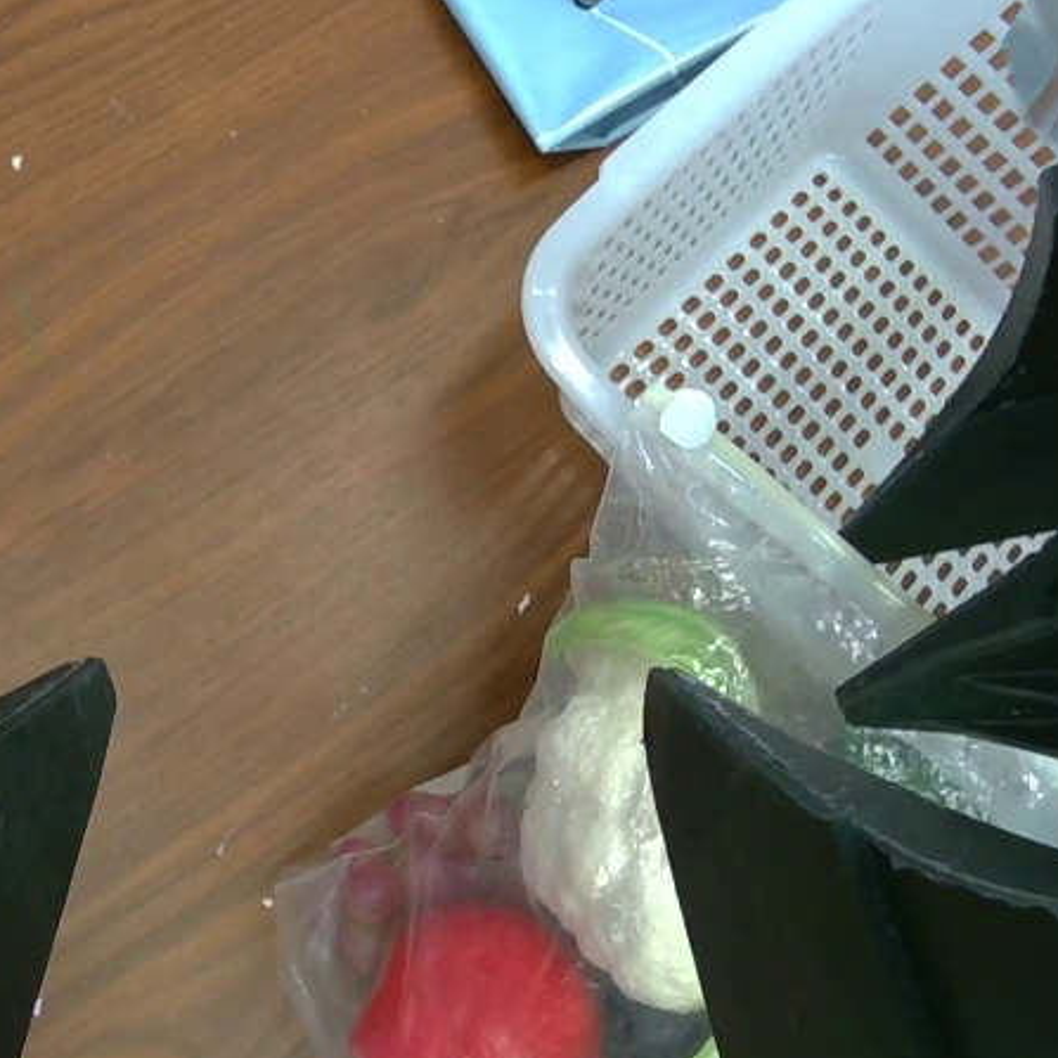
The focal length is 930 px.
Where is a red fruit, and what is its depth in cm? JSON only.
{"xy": [481, 1009], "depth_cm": 26.1}
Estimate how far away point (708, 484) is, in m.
0.266
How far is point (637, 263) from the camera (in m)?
0.354
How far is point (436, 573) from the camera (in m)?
0.373
